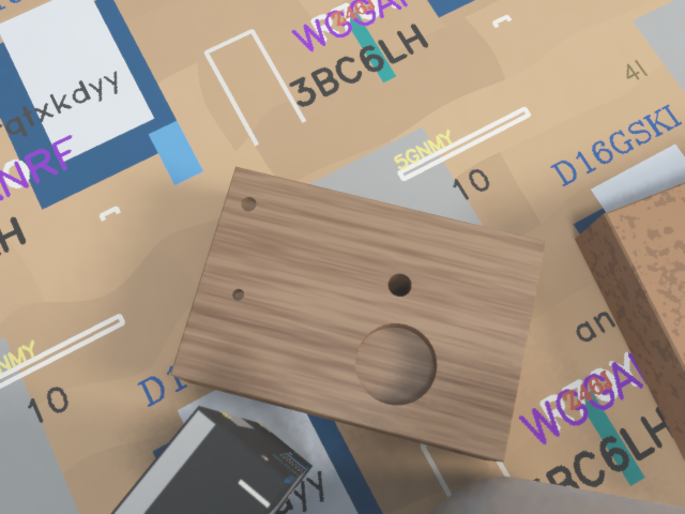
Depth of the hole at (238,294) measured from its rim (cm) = 0.6
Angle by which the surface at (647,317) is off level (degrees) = 90
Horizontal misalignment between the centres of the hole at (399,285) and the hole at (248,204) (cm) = 6.4
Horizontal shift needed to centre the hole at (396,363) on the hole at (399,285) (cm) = 2.9
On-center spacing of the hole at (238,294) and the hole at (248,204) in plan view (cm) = 3.5
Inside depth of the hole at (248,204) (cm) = 0.4
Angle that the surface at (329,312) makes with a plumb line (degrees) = 90
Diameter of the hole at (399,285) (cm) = 0.9
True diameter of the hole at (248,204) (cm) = 0.6
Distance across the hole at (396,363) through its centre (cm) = 2.9
